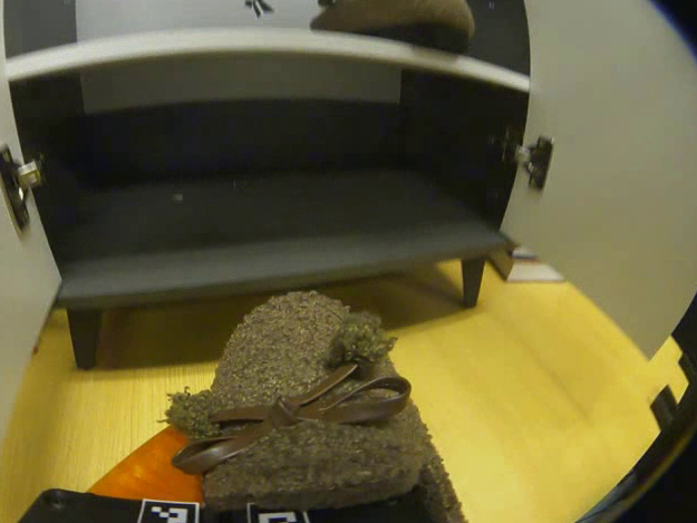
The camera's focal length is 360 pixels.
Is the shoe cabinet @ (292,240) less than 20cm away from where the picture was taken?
nope
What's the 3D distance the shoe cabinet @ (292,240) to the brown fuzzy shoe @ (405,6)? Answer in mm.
266
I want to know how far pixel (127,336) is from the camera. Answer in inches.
12.9
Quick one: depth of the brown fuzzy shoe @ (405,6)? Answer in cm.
21.0
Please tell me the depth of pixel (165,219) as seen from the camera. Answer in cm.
35.1
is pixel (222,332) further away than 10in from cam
yep
